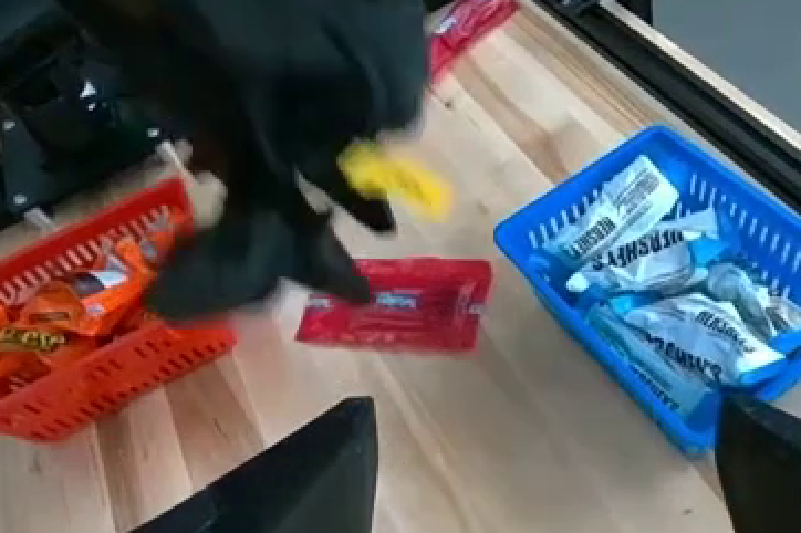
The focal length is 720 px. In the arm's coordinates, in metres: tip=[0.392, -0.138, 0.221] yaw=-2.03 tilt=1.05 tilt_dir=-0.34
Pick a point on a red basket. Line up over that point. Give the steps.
Red basket: pixel (78, 337)
Where the gripper would land: below the picture
Gap right in the picture ≈ -0.282 m
Gap up in the picture ≈ 0.180 m
Picture right, in the arm's axes = (cos(yaw), sin(yaw)) = (cos(-2.03), sin(-2.03)) = (-0.443, -0.896)
Picture up, in the arm's axes = (-sin(yaw), cos(yaw)) = (0.896, -0.443)
Move = gap right × picture right + gap up × picture up = -0.282 × (-0.443, -0.896) + 0.180 × (0.896, -0.443) = (0.286, 0.173) m
New position = tip + move = (0.392, -0.138) + (0.286, 0.173) = (0.678, 0.035) m
Length of the move = √(0.286² + 0.173²) = 0.334 m
Lined up before the move (within 0.02 m)? 0.334 ≥ 0.02, so no
